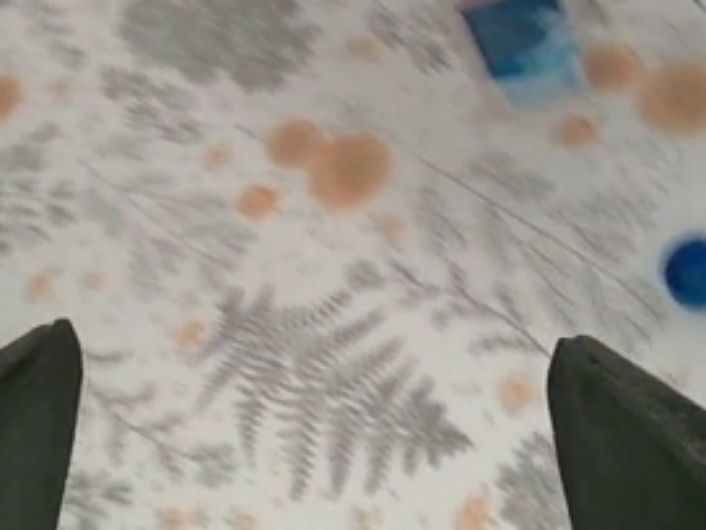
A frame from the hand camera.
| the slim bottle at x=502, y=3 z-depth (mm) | 416 |
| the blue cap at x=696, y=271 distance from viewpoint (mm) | 446 |
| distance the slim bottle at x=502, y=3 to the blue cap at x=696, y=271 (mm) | 143 |
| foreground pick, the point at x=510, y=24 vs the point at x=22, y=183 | point at x=510, y=24 |
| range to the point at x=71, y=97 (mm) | 655 |
